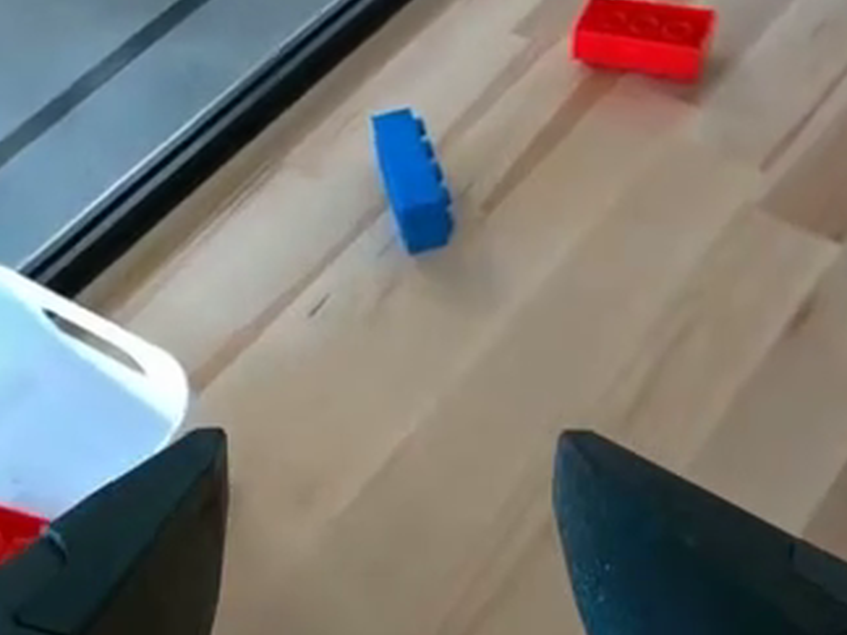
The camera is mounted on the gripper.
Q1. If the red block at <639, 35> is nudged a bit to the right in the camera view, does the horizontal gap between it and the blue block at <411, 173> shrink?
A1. no

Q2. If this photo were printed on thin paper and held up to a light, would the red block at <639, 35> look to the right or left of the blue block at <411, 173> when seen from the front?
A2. right

